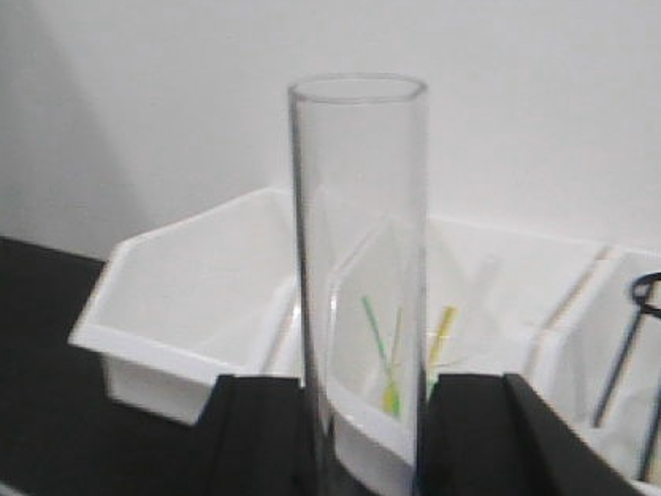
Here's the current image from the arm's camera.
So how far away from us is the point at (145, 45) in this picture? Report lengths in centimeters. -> Approx. 78.6 cm.
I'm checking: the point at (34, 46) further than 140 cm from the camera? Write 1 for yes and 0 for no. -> 0
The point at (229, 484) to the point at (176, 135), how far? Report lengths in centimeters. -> Approx. 73.7 cm.
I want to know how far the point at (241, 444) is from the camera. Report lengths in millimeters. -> Approx. 96 mm.
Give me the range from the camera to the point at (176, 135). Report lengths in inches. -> Approx. 31.4 in.
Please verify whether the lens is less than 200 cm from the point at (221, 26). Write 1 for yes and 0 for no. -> 1
